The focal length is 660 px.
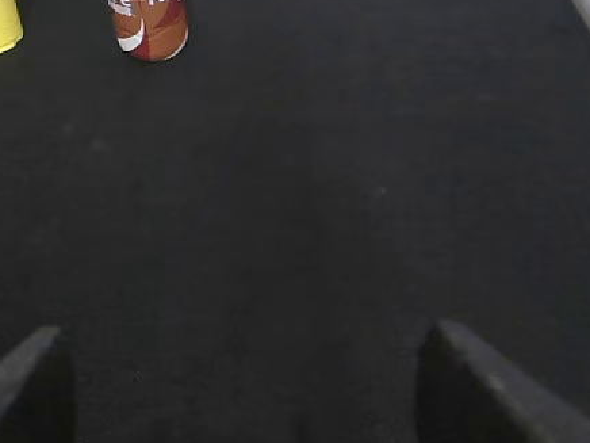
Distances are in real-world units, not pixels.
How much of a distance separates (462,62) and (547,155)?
0.313 ft

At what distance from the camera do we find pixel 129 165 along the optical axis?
43.3cm

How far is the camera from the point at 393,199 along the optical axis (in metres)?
0.413

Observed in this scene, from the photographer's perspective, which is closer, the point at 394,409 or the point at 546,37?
the point at 394,409

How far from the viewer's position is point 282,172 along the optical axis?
427mm

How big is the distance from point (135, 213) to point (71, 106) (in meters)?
0.112

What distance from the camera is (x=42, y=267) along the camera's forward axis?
390mm

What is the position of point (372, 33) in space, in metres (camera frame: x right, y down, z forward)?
(0.057, -0.139, 0.502)

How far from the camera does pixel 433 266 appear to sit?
0.385 metres

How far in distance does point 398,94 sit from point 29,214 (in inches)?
10.17

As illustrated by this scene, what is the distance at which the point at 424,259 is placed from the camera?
388mm

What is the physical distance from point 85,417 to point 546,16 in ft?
1.378

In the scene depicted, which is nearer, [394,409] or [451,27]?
[394,409]

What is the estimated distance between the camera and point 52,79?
48.3 centimetres

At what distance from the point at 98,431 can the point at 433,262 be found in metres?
0.206

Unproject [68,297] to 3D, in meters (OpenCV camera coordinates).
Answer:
(-0.131, 0.044, 0.377)

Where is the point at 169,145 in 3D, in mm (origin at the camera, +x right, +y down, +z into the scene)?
(-84, -51, 444)

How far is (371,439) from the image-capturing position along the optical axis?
12.94 inches

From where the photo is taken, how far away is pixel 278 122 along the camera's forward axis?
45.3cm

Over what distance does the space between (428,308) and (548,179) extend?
0.394ft
